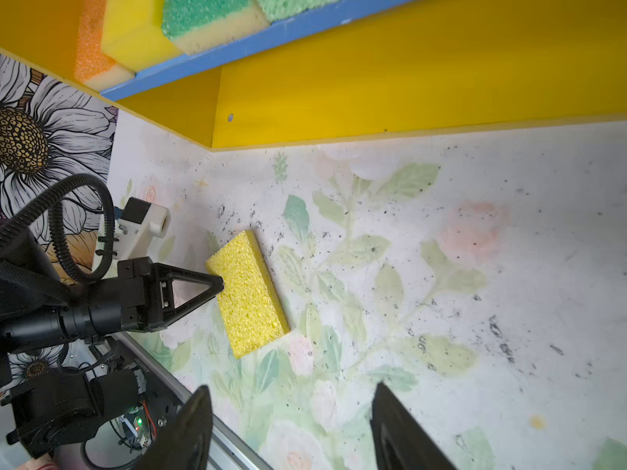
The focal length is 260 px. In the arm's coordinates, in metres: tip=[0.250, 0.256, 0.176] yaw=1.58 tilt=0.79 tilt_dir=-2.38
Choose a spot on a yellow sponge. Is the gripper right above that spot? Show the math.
Yellow sponge: at (135, 43)
Spot straight below the gripper: (395, 323)
Error right in the picture: about -0.119 m
Error up in the picture: about 0.182 m
Picture right, in the arm's axes = (cos(yaw), sin(yaw)) = (cos(1.58), sin(1.58)) = (-0.009, 1.000)
Picture up, in the arm's axes = (-sin(yaw), cos(yaw)) = (-1.000, -0.009)
Move = error right * picture right + error up * picture up = -0.119 * (-0.009, 1.000) + 0.182 * (-1.000, -0.009) = (-0.181, -0.121) m
New position = tip + move = (0.250, 0.256) + (-0.181, -0.121) = (0.069, 0.135) m
Distance to move = sqrt((-0.181)^2 + (-0.121)^2) = 0.218 m
Lined up (within 0.02 m)? 0.218 >= 0.02, so no
